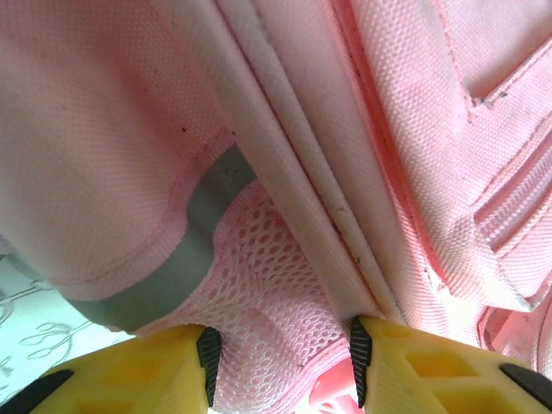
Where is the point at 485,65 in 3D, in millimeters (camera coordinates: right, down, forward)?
(63, -43, 102)

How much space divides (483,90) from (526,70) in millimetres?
18

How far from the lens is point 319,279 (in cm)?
9.3

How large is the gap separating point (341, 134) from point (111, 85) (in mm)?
53

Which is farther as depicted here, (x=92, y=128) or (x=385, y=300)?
(x=385, y=300)

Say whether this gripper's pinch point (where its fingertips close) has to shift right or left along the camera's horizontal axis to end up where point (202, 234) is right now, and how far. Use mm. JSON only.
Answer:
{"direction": "left", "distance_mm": 20}

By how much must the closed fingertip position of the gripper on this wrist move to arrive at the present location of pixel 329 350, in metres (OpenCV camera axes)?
(0.014, 0.010, 0.011)

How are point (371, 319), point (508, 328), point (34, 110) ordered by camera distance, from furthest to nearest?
1. point (508, 328)
2. point (371, 319)
3. point (34, 110)

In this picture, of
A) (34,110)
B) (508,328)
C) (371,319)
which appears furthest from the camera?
(508,328)

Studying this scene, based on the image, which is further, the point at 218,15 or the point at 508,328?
the point at 508,328

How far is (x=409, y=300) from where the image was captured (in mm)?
101

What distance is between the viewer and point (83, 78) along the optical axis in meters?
0.070

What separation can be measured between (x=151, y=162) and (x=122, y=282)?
1.08 inches

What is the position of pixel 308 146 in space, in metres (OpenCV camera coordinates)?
(0.007, -0.014, 0.078)

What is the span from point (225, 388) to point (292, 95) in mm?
80

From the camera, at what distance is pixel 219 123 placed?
0.080 metres

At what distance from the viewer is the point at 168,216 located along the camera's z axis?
3.00 inches

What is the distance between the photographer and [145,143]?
3.00 inches

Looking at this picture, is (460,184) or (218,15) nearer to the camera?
(218,15)

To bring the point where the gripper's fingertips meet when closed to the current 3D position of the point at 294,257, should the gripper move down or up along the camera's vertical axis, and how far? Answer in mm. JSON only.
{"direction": "up", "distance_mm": 21}

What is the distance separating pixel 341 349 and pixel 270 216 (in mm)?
53

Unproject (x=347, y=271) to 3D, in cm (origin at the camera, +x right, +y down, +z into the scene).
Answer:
(1.8, 1.7, 9.0)

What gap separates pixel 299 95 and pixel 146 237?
0.046 m

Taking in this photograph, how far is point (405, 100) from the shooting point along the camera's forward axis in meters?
0.082

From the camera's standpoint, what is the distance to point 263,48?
2.72 inches

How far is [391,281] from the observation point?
98 millimetres

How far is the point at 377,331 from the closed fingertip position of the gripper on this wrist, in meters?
0.027
